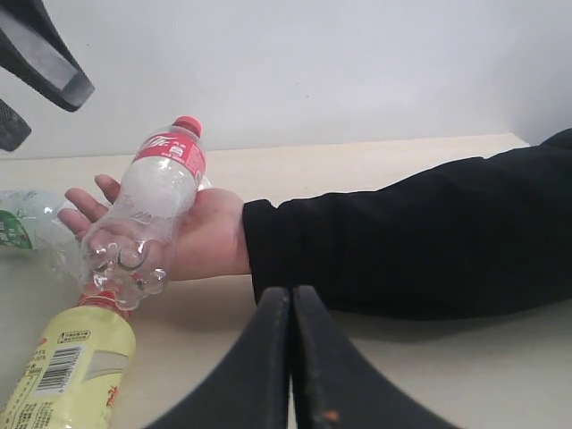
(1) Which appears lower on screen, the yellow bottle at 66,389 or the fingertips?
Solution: The yellow bottle at 66,389.
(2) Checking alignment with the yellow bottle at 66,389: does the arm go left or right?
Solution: Left.
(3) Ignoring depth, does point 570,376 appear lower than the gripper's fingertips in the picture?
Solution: Yes.
